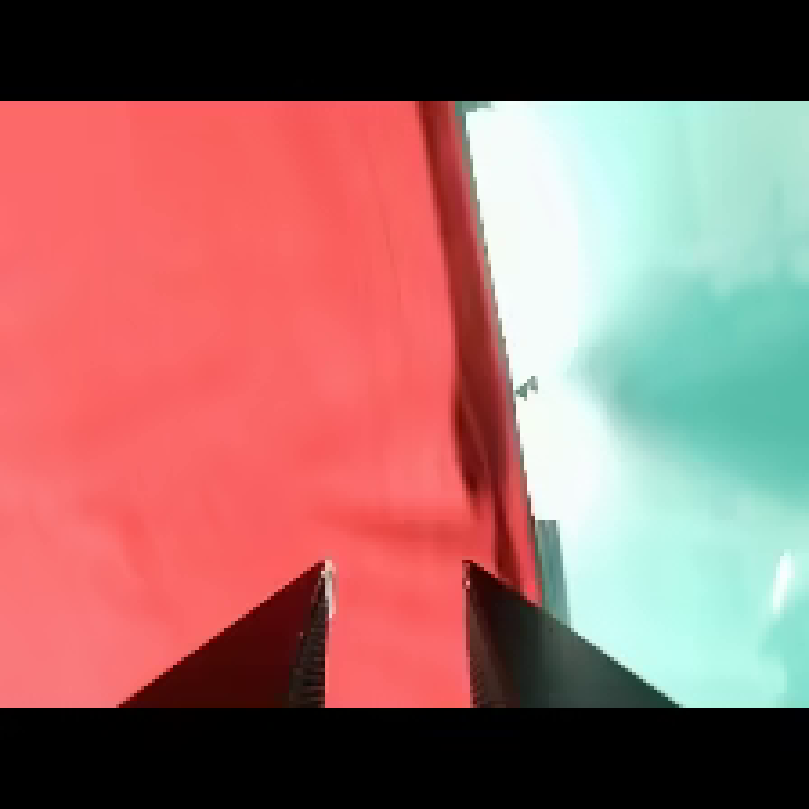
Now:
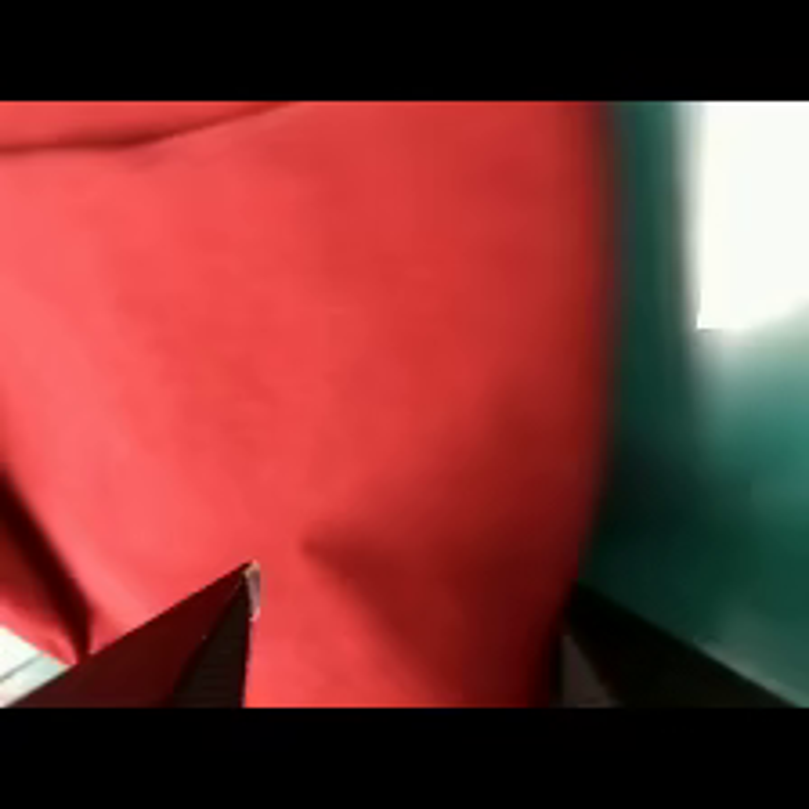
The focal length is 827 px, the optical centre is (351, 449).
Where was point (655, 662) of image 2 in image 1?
on the gripper
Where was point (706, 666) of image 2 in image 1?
on the gripper
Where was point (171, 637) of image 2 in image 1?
on the gripper
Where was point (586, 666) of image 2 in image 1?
on the gripper
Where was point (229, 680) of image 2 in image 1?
on the gripper
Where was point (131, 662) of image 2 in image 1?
on the gripper
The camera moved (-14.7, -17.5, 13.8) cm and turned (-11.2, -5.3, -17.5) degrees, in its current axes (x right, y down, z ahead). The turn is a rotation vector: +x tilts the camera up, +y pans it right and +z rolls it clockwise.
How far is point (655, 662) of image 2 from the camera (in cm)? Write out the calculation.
Same point in image 1: it moves with the camera, so can't triangulate
Depth by eye ~ 13.9 cm
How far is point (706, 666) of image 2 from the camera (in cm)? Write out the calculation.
Same point in image 1: it moves with the camera, so can't triangulate
Depth by eye ~ 13.6 cm
